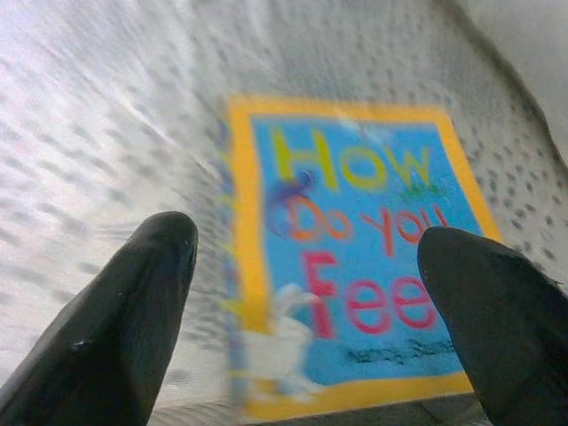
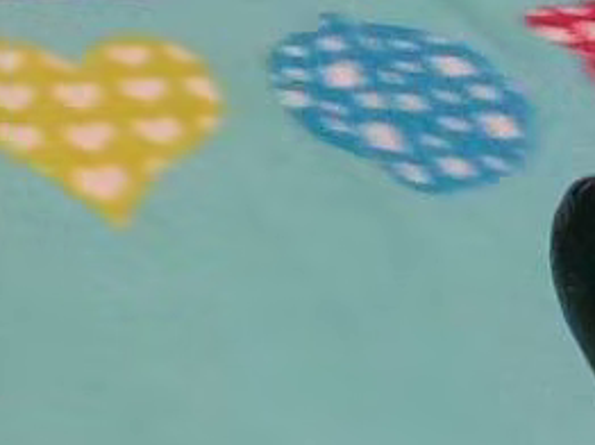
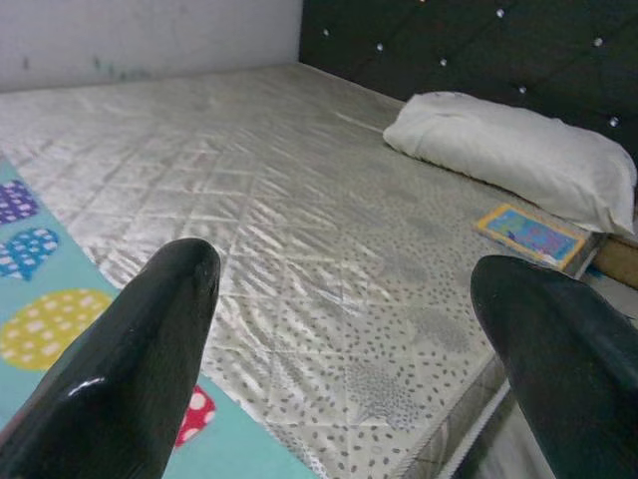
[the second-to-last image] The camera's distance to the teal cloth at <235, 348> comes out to 31 cm.
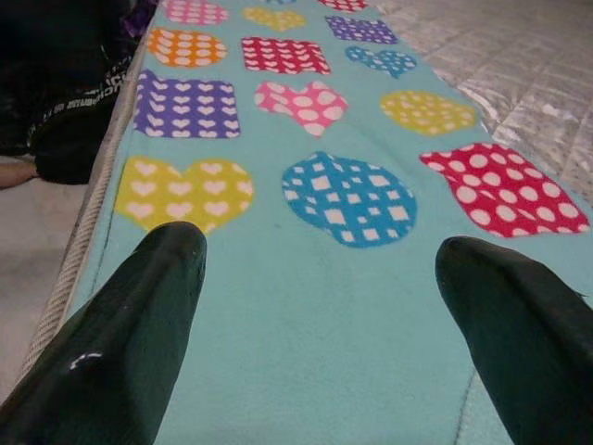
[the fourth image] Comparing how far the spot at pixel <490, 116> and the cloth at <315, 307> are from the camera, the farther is the spot at pixel <490, 116>.
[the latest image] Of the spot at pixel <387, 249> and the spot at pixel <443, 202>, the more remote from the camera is the spot at pixel <443, 202>.
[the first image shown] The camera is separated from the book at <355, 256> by 17 cm.
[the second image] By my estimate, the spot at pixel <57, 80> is 40 cm from the camera.
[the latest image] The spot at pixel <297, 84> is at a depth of 52 cm.
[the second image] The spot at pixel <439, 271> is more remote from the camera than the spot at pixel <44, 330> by 6 cm.
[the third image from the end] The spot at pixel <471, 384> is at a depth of 32 cm.
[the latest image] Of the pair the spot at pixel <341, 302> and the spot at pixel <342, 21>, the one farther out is the spot at pixel <342, 21>.
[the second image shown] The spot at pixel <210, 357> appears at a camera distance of 31 cm.
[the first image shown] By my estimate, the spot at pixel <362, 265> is 17 cm from the camera.
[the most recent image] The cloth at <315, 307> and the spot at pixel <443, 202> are 18 cm apart.
